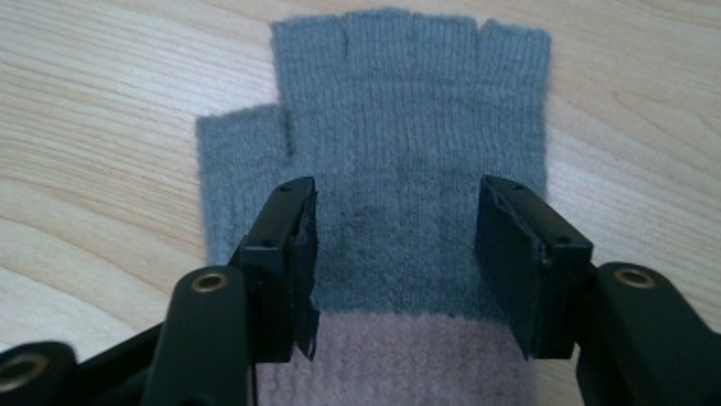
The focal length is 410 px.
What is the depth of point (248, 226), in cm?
12.2
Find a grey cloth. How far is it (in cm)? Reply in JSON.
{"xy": [406, 115], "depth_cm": 12.7}
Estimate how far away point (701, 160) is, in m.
0.134
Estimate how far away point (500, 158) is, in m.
0.120
